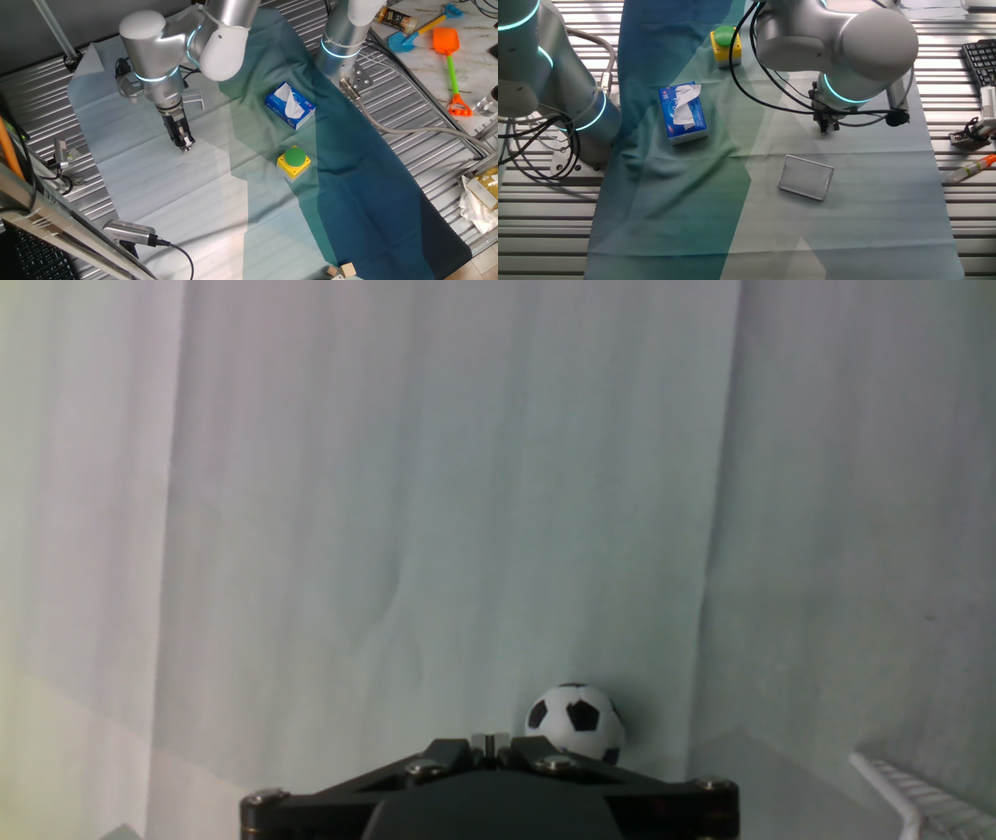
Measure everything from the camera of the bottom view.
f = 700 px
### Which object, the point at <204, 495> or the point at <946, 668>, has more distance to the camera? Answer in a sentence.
Checking the point at <204, 495> against the point at <946, 668>, the farther from the camera turns out to be the point at <204, 495>.

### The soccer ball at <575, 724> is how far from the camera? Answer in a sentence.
Relative to the camera, the soccer ball at <575, 724> sits at a depth of 23.7cm.

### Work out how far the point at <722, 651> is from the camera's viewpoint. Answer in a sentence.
The camera sees the point at <722, 651> at a depth of 25.7cm.

